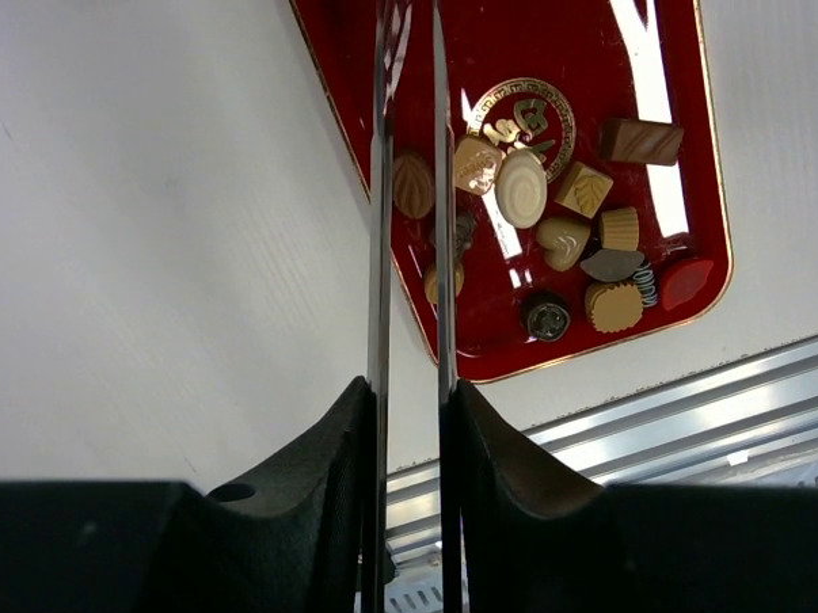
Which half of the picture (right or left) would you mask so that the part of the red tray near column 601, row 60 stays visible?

Left.

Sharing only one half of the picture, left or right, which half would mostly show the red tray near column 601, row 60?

Right.

